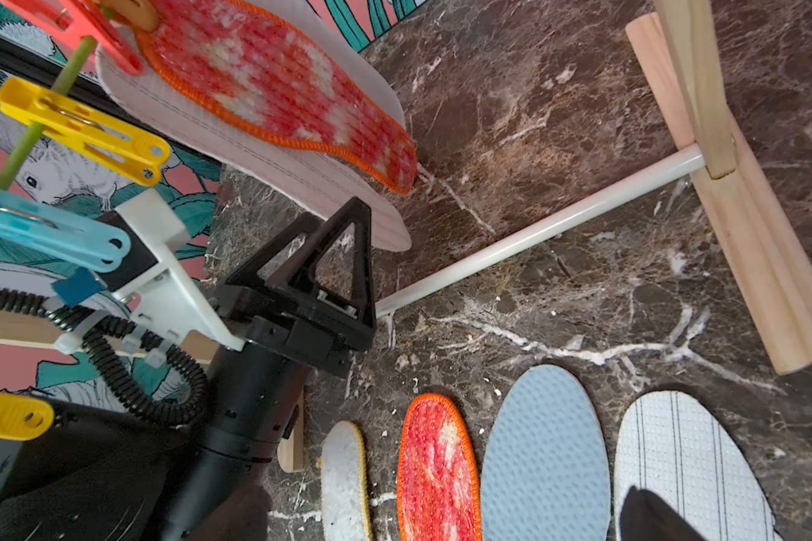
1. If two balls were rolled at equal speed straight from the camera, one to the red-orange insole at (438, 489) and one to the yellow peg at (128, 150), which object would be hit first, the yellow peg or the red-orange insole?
the yellow peg
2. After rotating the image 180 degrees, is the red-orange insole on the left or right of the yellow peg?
left
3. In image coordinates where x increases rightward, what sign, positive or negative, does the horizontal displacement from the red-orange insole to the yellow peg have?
negative
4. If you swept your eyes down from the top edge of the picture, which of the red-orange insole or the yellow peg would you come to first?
the yellow peg
